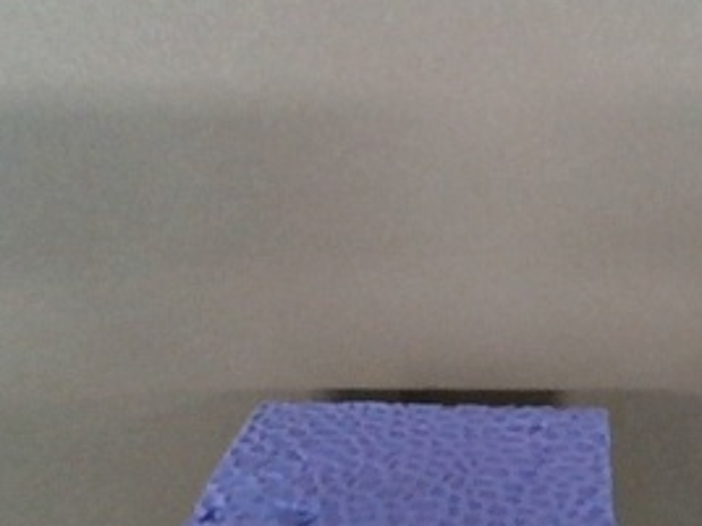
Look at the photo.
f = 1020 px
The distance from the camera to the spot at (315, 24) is 17.2 centimeters.
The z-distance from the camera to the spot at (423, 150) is 17.5 centimeters.
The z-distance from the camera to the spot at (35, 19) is 17.7 centimeters.
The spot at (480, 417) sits 16.7 centimeters from the camera.
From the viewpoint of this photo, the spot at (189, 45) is 17.5 centimeters away.
